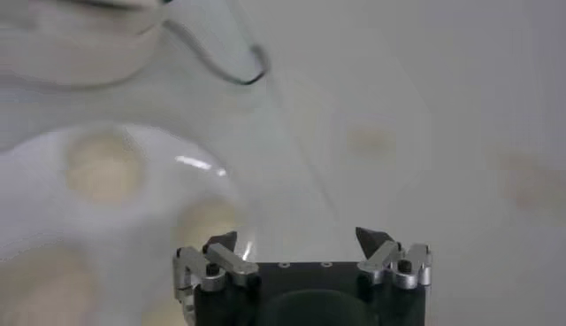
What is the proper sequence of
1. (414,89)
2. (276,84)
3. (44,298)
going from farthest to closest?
(276,84) → (414,89) → (44,298)

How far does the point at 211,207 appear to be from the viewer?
417 mm

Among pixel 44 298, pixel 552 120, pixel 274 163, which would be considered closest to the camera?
pixel 44 298

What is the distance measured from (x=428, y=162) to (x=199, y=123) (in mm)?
368

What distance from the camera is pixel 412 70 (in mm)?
431

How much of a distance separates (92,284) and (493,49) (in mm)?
540

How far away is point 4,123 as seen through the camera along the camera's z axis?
32.0 cm

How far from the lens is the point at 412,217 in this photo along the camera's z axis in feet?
1.58

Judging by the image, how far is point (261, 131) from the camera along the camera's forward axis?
0.56 metres

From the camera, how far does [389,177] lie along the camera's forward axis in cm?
49.5

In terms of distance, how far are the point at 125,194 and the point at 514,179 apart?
1.629ft

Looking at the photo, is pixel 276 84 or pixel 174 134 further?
pixel 276 84

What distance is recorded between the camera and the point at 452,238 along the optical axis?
1.465 feet

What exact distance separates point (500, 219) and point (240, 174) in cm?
38.4

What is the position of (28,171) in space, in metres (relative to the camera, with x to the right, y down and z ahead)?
(-0.267, 0.003, 0.300)

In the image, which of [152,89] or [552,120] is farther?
[152,89]

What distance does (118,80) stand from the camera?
1.383ft

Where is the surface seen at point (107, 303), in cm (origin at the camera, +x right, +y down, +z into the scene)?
(-18.8, 14.3, 30.5)

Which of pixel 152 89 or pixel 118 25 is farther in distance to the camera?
pixel 152 89

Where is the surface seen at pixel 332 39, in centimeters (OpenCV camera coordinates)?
(8.4, -22.6, 51.0)

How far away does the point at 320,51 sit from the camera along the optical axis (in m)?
0.53

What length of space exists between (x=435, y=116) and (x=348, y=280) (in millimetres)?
357

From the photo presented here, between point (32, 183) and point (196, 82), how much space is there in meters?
0.29
